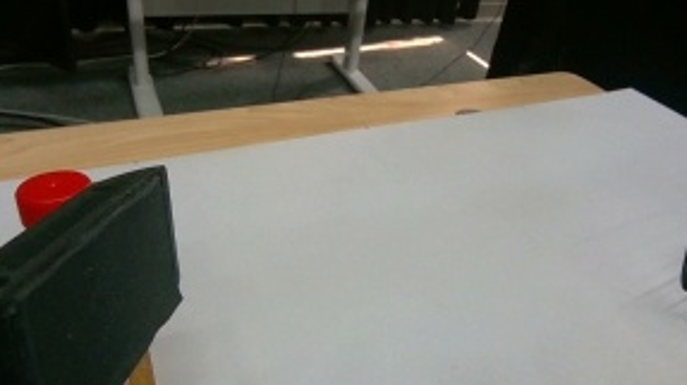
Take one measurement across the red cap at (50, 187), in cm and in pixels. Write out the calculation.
True size ~ 1.9 cm
Opposite edges: (19, 209), (72, 172)
Apparent size = sqrt((72 - 19)**2 + (209 - 172)**2) = 65 px
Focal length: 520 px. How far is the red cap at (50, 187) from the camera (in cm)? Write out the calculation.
Distance = focal length * true size / apparent size = 520 * 1.9 / 65 = 15.2 cm
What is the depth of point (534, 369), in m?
0.292
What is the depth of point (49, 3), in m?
1.376
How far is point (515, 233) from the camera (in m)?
0.391
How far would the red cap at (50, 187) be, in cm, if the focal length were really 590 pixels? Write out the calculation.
Distance = focal length * true size / apparent size = 590 * 1.9 / 65 = 17.2 cm
